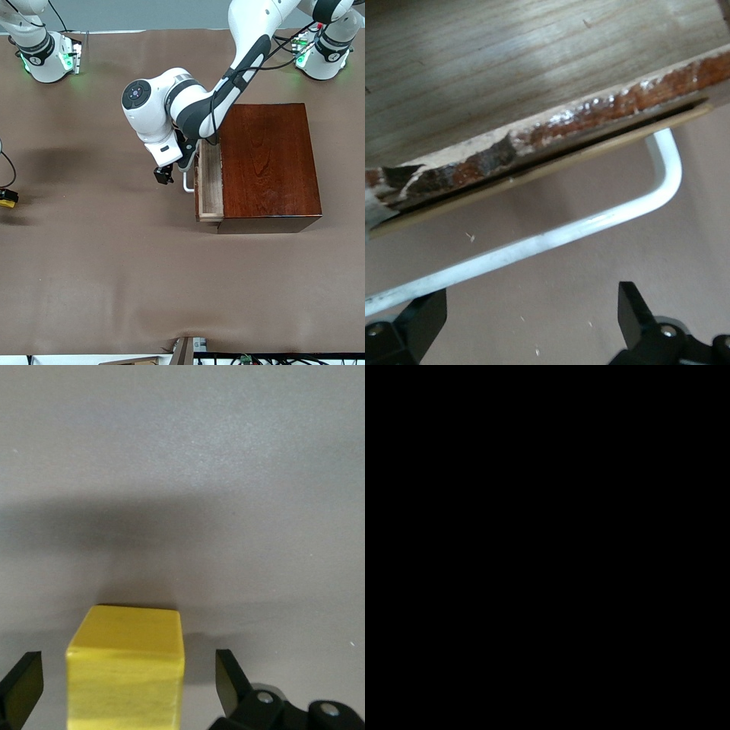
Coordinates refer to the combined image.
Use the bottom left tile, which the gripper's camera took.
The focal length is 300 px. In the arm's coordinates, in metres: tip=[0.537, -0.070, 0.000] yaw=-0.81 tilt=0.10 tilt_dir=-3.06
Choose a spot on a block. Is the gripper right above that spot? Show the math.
Block: at (124, 673)
Spot straight below the gripper: (129, 655)
Offset right in the image ≈ 0.003 m
Offset up in the image ≈ 0.011 m, ignoring height (the point only appears below the landing spot because of the viewpoint)
Image right, in the arm's axes = (cos(yaw), sin(yaw)) = (cos(-0.81), sin(-0.81)) = (0.689, -0.724)
Image up, in the arm's axes = (-sin(yaw), cos(yaw)) = (0.724, 0.689)
Move = offset right × image right + offset up × image up = 0.003 × (0.689, -0.724) + 0.011 × (0.724, 0.689) = (0.010, 0.005) m
New position = tip + move = (0.537, -0.070) + (0.010, 0.005) = (0.547, -0.065) m
Distance to move = √(0.010² + 0.005²) = 0.011 m
Lined up (within 0.02 m)? 0.011 < 0.02, so yes
